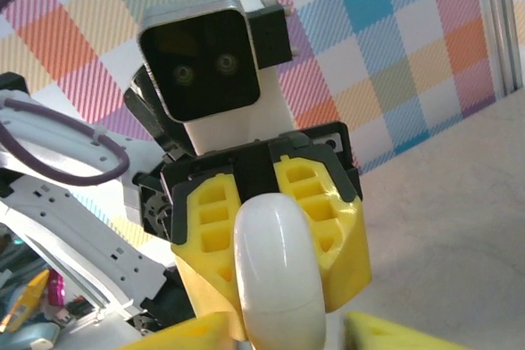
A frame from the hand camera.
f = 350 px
Operator here: in the gripper camera, should I jog up or down to aim at the case @ <277, 278>?
(A) down
(B) up
(B) up
